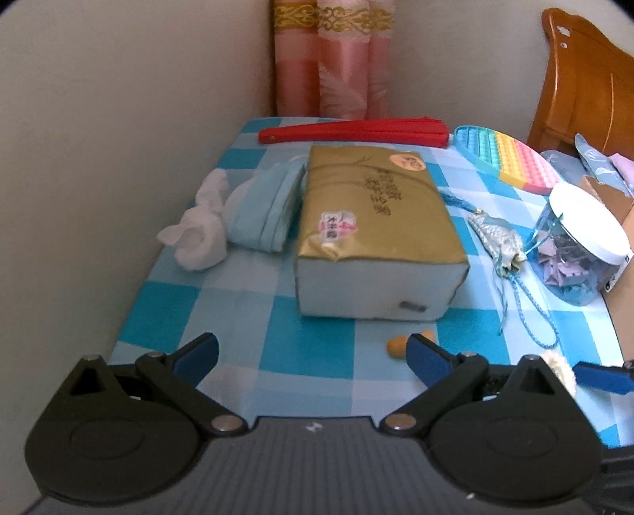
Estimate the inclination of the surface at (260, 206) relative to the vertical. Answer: 70 degrees.
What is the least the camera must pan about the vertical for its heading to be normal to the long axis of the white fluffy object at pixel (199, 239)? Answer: 84 degrees.
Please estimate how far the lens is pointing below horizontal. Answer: 46 degrees.
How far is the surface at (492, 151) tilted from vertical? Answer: 89 degrees.
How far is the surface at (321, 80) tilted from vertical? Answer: 1 degree.
